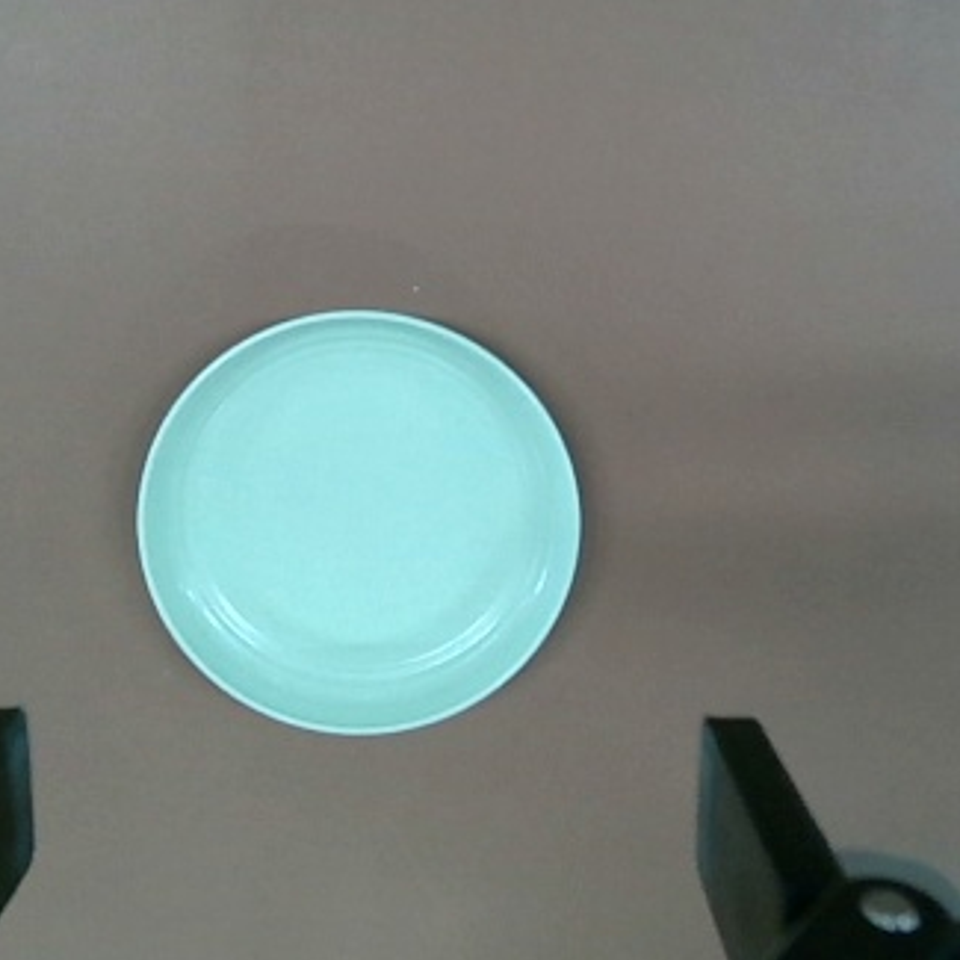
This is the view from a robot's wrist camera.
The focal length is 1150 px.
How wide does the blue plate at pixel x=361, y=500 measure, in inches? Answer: 7.8 inches
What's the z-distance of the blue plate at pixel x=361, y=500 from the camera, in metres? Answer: 0.533 metres
